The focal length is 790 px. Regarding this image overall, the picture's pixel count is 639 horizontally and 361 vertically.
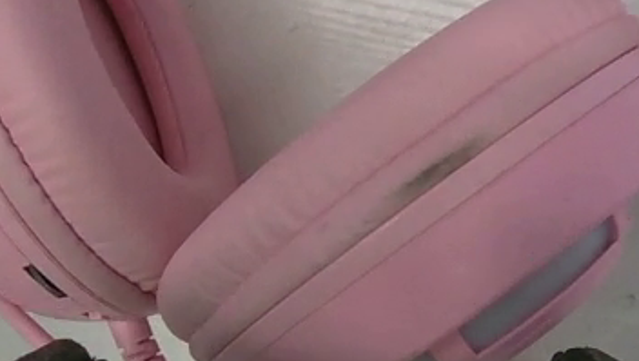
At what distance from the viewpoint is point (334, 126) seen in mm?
115

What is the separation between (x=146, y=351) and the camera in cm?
18.5

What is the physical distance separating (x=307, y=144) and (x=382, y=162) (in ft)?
0.039

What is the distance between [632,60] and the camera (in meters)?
0.123

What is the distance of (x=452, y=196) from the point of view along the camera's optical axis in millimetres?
109

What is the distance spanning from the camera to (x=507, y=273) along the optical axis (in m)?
0.112

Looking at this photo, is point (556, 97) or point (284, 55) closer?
point (556, 97)

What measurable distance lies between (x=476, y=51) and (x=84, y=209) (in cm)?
6.9

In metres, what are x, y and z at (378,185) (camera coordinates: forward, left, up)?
(0.111, -0.008, -0.001)

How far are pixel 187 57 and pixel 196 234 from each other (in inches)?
2.98

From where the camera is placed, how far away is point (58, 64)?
13.3cm

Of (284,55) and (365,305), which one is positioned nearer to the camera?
(365,305)

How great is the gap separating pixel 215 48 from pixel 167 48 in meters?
0.045

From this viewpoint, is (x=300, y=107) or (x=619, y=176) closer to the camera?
(x=619, y=176)

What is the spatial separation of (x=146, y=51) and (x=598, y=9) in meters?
0.097

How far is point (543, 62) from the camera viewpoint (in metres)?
0.114

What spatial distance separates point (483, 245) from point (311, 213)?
0.082 feet

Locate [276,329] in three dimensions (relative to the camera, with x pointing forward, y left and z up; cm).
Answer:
(11.7, 0.6, -2.2)

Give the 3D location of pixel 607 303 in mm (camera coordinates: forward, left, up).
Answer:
(201, -75, -32)

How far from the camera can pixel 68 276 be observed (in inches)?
5.42

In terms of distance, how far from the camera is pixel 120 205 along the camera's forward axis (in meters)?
0.137
